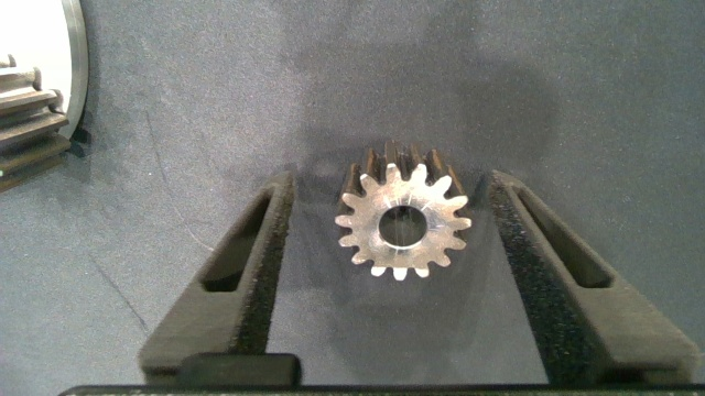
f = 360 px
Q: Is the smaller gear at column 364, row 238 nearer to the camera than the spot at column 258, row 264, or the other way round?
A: spot at column 258, row 264
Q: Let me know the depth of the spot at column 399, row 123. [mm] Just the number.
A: 121
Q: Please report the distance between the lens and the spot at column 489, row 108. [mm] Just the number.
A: 118
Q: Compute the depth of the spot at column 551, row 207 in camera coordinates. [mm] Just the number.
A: 132
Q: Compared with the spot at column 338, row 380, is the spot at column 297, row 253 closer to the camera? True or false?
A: True.
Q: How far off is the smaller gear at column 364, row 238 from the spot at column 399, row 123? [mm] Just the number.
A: 41
